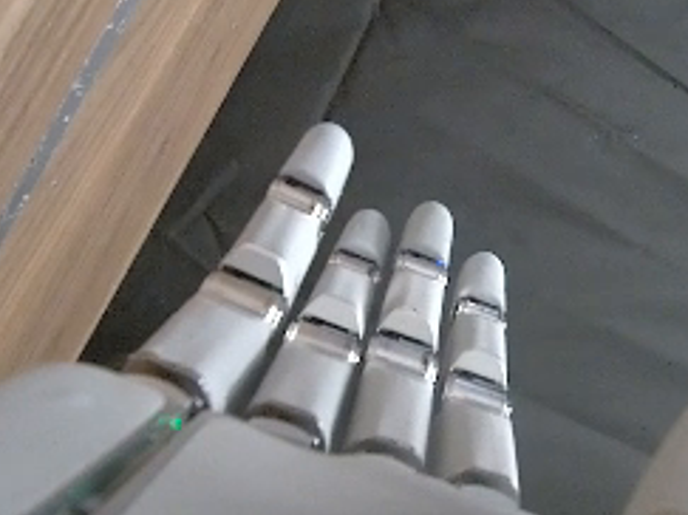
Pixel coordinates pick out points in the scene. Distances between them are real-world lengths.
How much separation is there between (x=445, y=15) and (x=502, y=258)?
23.8 cm

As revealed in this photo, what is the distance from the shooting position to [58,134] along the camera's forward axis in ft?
1.242

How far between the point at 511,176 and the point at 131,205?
361mm

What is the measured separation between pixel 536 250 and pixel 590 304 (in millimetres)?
84

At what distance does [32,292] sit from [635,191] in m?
0.566

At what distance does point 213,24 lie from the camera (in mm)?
511

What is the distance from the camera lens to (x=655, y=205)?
0.658 m

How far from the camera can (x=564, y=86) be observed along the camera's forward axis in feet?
2.150

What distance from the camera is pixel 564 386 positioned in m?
0.655

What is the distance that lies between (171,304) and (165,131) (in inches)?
6.94

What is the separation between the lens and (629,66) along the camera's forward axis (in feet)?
2.154

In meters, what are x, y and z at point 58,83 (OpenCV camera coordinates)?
(-0.136, -0.078, 0.353)

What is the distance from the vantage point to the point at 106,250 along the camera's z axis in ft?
1.791

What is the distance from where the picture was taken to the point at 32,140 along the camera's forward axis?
1.168 ft

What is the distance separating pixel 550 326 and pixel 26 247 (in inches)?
18.88

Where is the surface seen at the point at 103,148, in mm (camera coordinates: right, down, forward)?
(-146, -62, 443)

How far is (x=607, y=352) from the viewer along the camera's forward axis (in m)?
0.657

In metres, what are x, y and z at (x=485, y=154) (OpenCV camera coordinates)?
(0.153, -0.100, 0.653)
